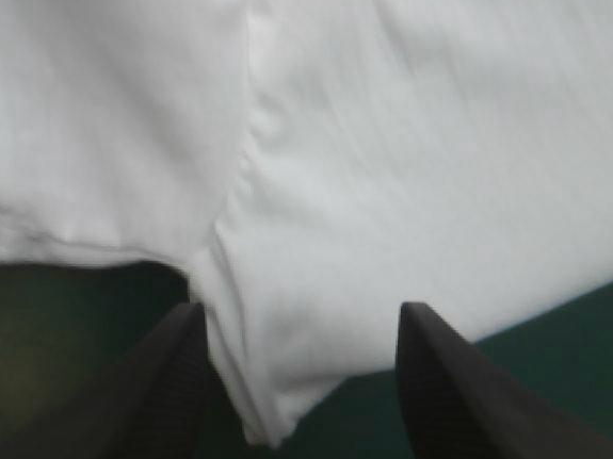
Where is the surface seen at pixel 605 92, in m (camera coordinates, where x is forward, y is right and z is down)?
(0.170, 0.096, -0.044)

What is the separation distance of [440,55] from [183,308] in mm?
107

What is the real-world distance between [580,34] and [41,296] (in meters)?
0.181

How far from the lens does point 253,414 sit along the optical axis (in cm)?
15.7

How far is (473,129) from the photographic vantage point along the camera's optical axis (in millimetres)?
163

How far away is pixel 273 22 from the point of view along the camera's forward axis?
0.147 m

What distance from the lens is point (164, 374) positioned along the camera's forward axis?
0.088 meters

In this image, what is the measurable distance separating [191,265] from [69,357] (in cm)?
4.3

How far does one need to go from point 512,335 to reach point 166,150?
0.398 feet

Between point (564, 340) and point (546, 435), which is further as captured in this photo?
point (564, 340)

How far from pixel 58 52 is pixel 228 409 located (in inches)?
4.40

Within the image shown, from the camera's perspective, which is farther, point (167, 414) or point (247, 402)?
point (247, 402)

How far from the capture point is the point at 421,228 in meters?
0.164

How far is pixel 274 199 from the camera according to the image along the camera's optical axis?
0.495 ft

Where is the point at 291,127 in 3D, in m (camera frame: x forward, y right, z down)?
(0.151, -0.004, -0.030)

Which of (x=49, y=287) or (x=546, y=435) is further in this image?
(x=49, y=287)

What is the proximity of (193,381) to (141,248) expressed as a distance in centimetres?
5.1

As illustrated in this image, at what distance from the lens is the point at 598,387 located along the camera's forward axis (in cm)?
17.7

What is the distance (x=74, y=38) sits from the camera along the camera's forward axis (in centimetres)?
13.9

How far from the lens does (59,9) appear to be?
0.451ft

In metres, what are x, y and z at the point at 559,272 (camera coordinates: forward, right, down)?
(0.172, 0.081, 0.014)
